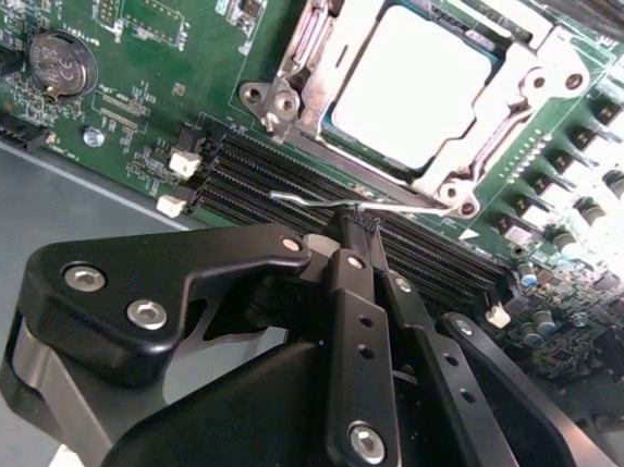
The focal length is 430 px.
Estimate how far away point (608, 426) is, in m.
0.18
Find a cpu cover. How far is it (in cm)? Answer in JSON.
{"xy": [531, 81], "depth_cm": 13.7}
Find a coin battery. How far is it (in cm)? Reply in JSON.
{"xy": [60, 62], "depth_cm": 15.1}
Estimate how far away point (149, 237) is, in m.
0.09
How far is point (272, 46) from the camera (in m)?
0.15
